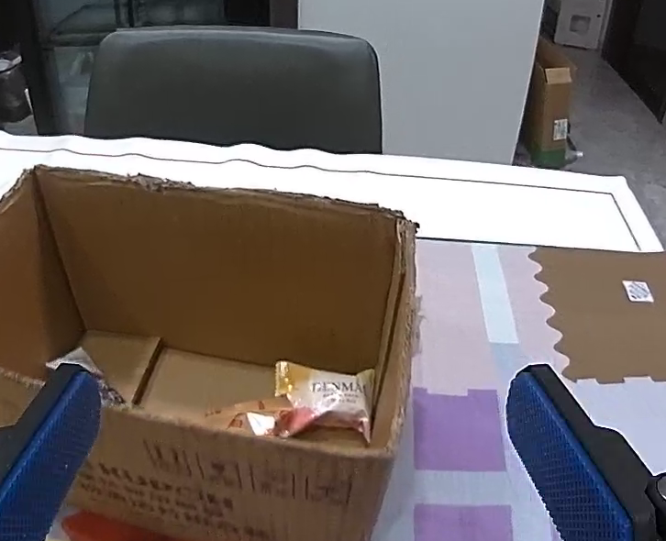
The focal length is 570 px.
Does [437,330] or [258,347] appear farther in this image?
[437,330]

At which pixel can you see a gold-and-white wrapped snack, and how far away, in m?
(327, 392), 0.344 m

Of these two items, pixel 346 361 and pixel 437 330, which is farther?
pixel 437 330

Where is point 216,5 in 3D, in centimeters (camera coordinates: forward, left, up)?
(138.7, 31.4, 71.2)

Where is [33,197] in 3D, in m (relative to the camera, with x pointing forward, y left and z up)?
(0.318, 0.188, 0.042)

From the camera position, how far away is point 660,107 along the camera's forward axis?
249.2 centimetres

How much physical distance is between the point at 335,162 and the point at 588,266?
0.295m

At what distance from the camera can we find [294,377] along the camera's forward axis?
354 millimetres

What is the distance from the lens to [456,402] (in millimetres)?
392

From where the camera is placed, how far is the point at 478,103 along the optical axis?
1389 mm

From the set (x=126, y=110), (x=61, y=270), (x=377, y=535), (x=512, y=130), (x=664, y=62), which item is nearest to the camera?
(x=377, y=535)

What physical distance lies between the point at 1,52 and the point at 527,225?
8.317 feet

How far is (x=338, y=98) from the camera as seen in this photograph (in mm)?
649

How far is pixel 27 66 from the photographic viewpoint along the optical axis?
4.810ft

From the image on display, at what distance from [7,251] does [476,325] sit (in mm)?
347

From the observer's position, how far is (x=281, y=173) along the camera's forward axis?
1.973 feet

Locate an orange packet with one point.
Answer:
(245, 420)

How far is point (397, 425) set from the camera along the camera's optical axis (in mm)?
202

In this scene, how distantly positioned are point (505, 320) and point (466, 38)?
1.036 m
